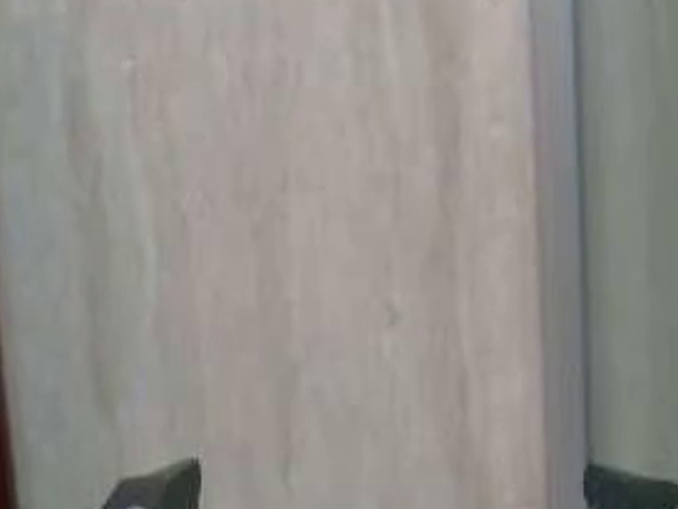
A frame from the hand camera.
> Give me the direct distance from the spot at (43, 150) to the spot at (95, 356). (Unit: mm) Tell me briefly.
The real-world distance between the spot at (43, 150) and the spot at (95, 356) is approximately 145 mm.
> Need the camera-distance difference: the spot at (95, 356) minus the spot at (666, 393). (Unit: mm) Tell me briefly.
The extra depth of the spot at (95, 356) over the spot at (666, 393) is 143 mm.
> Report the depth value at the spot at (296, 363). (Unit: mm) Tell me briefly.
The depth of the spot at (296, 363) is 745 mm.
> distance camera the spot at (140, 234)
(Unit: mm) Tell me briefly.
The camera is separated from the spot at (140, 234) by 718 mm.
